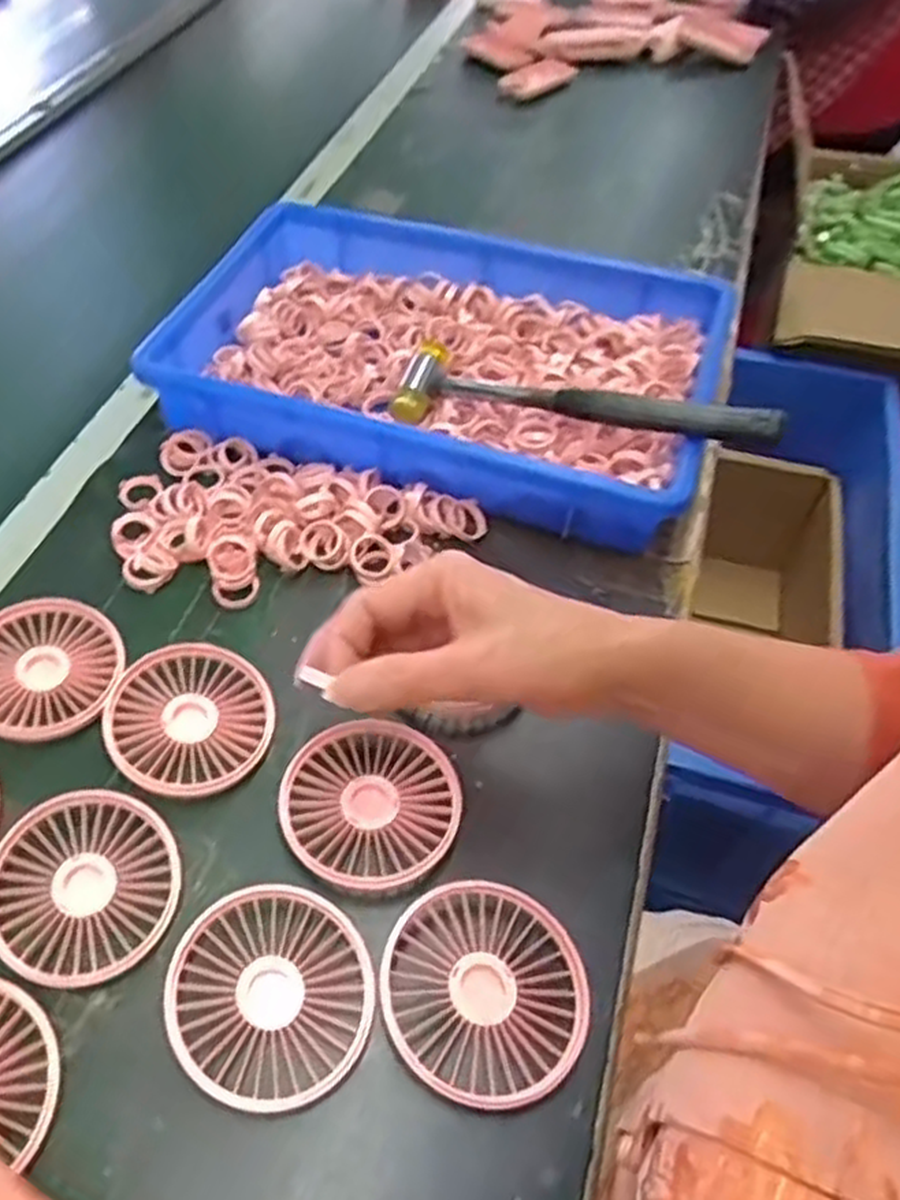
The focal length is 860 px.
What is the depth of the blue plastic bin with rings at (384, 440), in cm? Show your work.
Edge pixels: (143, 341), (697, 486)
Actual size ≈ 41.2 cm
Size in pixels = sqrt((697 - 143)^2 + (486 - 341)^2) = 573 px
Depth = focal length * actual size / size in pixels = 860 * 41.2 / 573 = 61.8 cm
